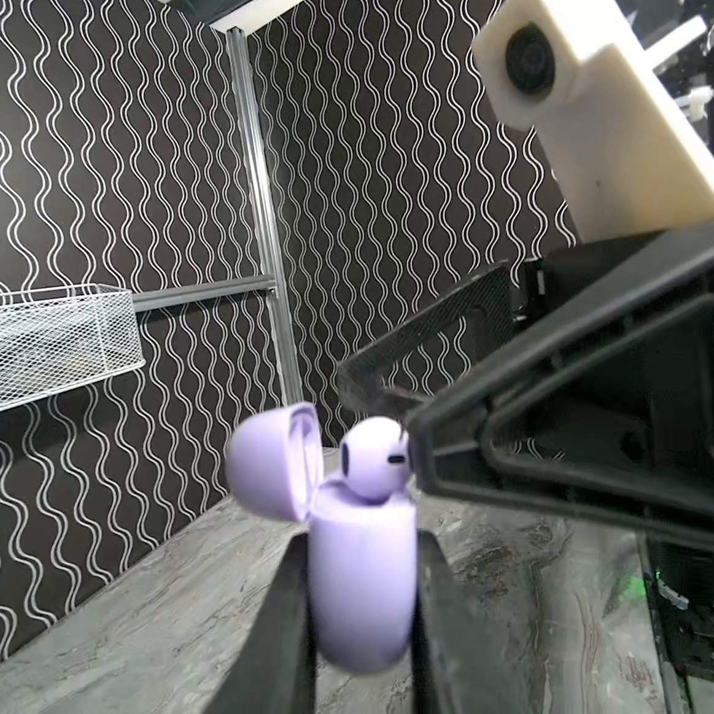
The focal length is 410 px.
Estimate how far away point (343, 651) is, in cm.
7.0
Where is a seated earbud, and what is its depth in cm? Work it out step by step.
Pixel: (376, 469)
Opposite edges: (341, 463), (407, 455)
Apparent size = √((407 − 341)² + (463 − 455)²) = 66 px
True size ≈ 1.3 cm
Depth = focal length × true size / apparent size = 410 × 1.3 / 66 = 8.1 cm
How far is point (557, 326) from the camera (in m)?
0.084
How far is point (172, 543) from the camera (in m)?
0.711
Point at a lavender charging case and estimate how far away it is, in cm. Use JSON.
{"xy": [363, 566], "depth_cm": 6.9}
